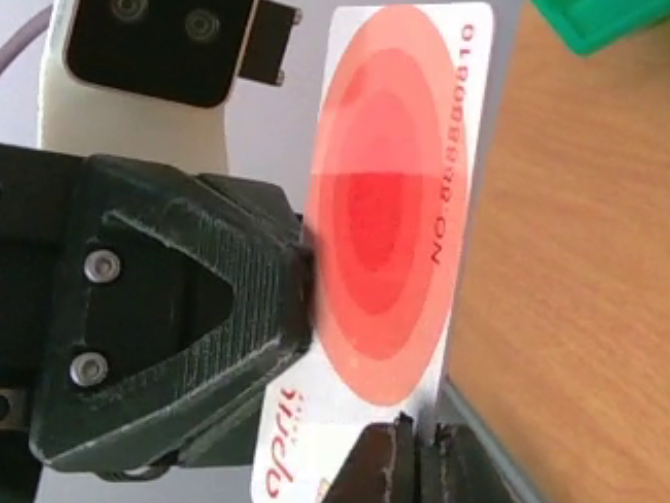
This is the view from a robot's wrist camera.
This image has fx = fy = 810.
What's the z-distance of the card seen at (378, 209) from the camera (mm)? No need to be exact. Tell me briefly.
Looks like 115 millimeters.
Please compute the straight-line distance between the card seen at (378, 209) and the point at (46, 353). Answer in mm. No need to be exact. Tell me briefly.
My estimate is 101 millimeters.
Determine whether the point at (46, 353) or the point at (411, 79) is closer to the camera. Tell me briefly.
The point at (411, 79) is nearer.
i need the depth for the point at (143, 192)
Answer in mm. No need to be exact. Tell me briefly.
Roughly 166 millimeters.
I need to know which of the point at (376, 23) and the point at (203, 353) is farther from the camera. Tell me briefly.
It would be the point at (203, 353).
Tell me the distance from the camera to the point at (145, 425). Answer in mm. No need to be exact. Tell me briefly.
I'd say 156 millimeters.
